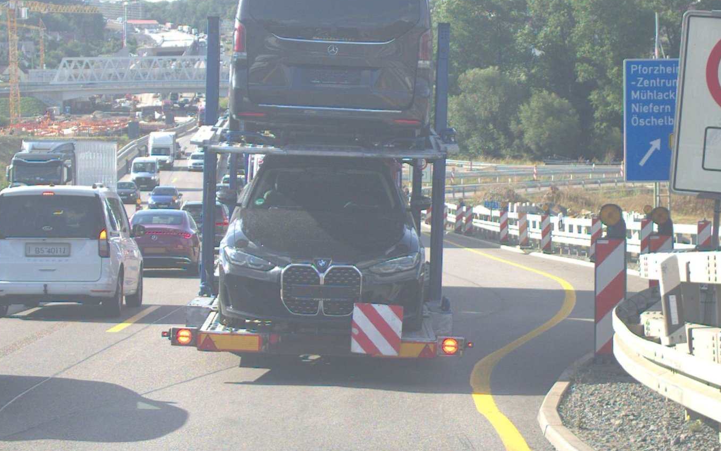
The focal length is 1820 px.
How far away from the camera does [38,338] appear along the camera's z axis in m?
21.1

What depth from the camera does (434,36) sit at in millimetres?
15872

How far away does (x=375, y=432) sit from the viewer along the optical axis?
41.7 ft

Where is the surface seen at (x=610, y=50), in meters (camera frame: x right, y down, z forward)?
(2.20, -1.53, 16.06)

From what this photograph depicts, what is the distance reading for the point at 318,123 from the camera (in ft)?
52.4

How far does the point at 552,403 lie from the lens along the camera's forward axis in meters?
14.9

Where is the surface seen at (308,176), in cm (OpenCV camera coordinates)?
(-50, -46, 1723)

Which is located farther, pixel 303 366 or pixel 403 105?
pixel 303 366

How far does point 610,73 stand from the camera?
52.8ft

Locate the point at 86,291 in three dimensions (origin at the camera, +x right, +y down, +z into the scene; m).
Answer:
(-3.64, 0.87, 23.97)

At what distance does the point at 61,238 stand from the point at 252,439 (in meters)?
12.3

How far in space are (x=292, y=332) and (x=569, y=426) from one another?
5008 mm

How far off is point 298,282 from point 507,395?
6.59 feet

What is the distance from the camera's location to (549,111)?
640 inches

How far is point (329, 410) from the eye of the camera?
14095mm

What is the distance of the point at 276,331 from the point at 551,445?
448 cm

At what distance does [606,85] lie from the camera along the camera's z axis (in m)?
16.2

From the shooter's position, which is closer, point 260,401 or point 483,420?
point 483,420

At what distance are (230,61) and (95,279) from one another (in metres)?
6.16

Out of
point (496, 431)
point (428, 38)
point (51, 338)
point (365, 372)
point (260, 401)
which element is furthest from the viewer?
point (51, 338)

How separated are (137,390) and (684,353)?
5.79 metres

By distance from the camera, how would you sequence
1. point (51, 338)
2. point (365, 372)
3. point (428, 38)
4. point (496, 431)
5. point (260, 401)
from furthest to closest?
point (51, 338), point (365, 372), point (428, 38), point (260, 401), point (496, 431)

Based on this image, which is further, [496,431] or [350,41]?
[350,41]
